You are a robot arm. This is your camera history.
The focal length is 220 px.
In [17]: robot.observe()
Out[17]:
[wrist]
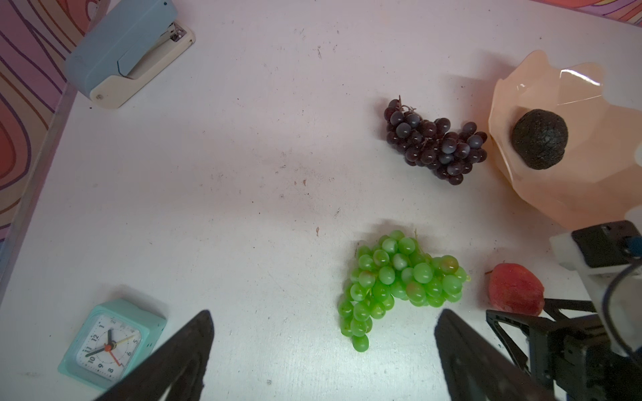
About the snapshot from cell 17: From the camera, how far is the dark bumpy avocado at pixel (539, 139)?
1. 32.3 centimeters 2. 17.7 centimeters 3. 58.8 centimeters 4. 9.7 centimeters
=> 1
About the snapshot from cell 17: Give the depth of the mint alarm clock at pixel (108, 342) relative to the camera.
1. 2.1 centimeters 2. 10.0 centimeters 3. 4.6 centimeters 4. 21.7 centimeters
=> 4
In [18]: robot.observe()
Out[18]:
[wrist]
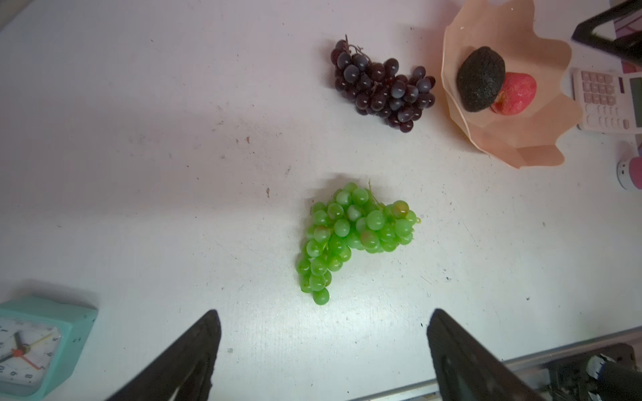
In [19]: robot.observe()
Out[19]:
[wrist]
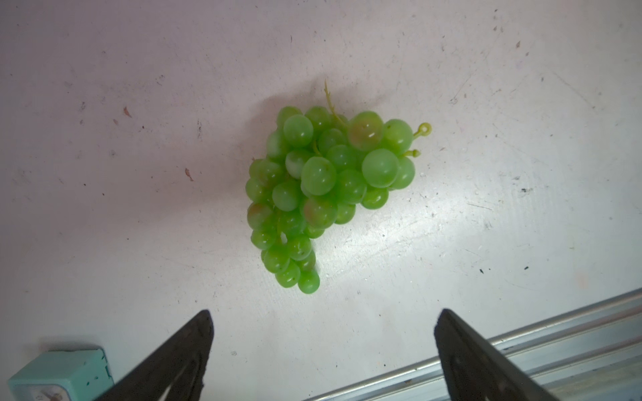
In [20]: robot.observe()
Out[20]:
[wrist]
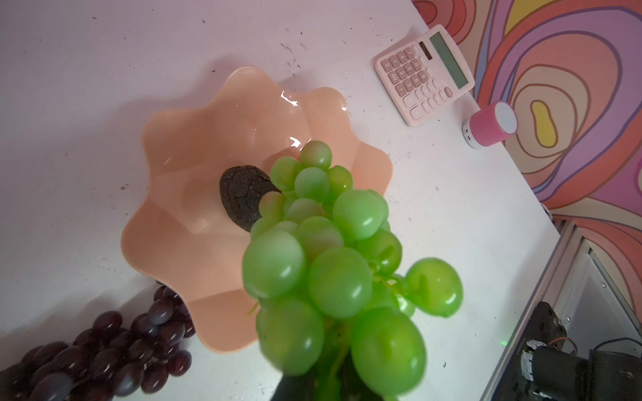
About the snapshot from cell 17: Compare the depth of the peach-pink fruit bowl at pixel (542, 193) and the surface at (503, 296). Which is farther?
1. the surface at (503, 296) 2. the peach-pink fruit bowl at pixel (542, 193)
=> 2
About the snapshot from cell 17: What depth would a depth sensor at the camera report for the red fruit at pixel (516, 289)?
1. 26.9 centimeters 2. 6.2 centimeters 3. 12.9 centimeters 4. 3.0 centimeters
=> 1
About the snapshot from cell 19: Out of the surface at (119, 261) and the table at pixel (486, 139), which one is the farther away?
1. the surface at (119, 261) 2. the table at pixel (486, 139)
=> 1
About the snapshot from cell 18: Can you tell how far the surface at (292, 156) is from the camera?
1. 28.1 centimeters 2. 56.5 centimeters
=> 1
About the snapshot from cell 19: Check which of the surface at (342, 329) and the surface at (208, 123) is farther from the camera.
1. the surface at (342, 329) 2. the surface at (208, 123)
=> 1
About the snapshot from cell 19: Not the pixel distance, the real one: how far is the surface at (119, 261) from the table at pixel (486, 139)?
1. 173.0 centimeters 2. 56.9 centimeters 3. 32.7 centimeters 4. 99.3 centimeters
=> 3
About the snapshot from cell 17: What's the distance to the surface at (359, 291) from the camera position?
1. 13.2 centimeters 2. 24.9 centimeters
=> 2
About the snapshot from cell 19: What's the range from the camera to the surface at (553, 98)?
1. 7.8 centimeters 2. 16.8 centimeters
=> 2
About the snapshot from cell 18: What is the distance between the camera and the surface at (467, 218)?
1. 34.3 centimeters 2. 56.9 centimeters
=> 1
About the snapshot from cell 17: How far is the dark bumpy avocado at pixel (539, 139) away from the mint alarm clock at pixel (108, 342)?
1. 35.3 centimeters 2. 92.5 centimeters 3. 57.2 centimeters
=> 3
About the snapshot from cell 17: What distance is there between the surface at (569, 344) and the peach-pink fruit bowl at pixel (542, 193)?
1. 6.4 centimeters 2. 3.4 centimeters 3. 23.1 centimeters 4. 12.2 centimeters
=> 3
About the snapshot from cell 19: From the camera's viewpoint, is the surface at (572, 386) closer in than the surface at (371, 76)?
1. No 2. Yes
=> 1
